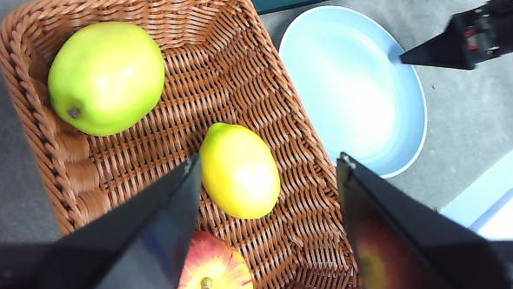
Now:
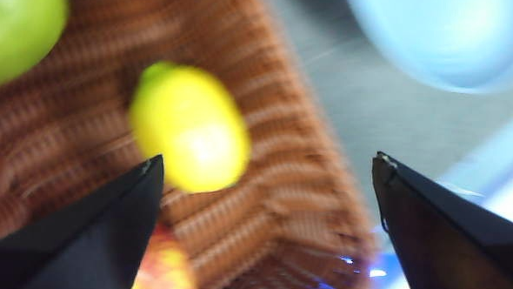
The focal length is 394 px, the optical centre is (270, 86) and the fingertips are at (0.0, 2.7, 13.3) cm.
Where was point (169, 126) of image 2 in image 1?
[230, 164]
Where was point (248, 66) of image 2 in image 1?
[278, 126]
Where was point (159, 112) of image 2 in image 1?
[224, 154]
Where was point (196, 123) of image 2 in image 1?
[250, 162]
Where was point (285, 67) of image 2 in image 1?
[303, 126]
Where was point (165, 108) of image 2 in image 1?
[228, 151]
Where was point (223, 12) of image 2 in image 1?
[262, 86]
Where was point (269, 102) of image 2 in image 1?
[294, 152]
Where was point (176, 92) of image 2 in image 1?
[235, 140]
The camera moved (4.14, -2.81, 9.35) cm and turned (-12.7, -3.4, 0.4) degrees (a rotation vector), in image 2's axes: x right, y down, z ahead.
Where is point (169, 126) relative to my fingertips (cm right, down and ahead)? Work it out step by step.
In image 1: (230, 164)
Lens distortion: small
With the camera's turn undone = (230, 164) rotated by (12.7, 3.4, -0.4) degrees = (254, 76)
Disparity in x = 254 - 169 = 85 px
Pixels from centre = 254 - 270 = -16 px
Depth = (focal length * move right - pixels from centre * move ahead) / disparity = (394 * 4.14 - (-16) * 9.35) / 85 = (1631.16 - (-149.6)) / 85 = 1780.76 / 85 = 21.0 cm
Right of the camera = (x - centre x) * depth / focal length = (169 - 270) * 21.0 / 394 = -5.4 cm
Down from the camera = (y - centre y) * depth / focal length = (126 - 86) * 21.0 / 394 = 2.1 cm
Offset = (right, down, depth) - fingertips = (-5.4, 2.1, 21.0) - (0.0, 2.7, 13.3) = (-5.4, -0.6, 7.7) cm
Would the fingertips close on that exact spot? no
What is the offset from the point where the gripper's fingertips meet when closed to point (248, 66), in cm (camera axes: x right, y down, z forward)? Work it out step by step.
In image 1: (278, 126)
Lens distortion: small
With the camera's turn undone = (278, 126) rotated by (12.7, 3.4, -0.4) degrees = (302, 38)
Disparity in x = 302 - 248 = 54 px
Pixels from centre = 302 - 270 = 32 px
Depth = (focal length * move right - pixels from centre * move ahead) / disparity = (394 * 4.14 - 32 * 9.35) / 54 = (1631.16 - 299.2) / 54 = 1331.96 / 54 = 24.7 cm
Right of the camera = (x - centre x) * depth / focal length = (248 - 270) * 24.7 / 394 = -1.4 cm
Down from the camera = (y - centre y) * depth / focal length = (66 - 86) * 24.7 / 394 = -1.3 cm
Offset = (right, down, depth) - fingertips = (-1.4, -1.3, 24.7) - (0.0, 2.7, 13.3) = (-1.4, -4.0, 11.4) cm
Would the fingertips close on that exact spot? no
